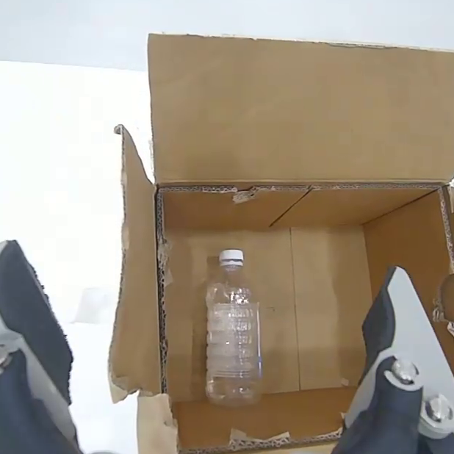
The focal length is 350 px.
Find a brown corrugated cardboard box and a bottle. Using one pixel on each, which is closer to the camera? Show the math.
Brown corrugated cardboard box: pixel (319, 159), depth ≈ 32.4 cm
Bottle: pixel (235, 366), depth ≈ 40.6 cm
Comparison: 32.4 < 40.6
Answer: brown corrugated cardboard box
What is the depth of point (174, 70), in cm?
26.1
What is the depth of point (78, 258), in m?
0.456
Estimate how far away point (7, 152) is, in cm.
46.5
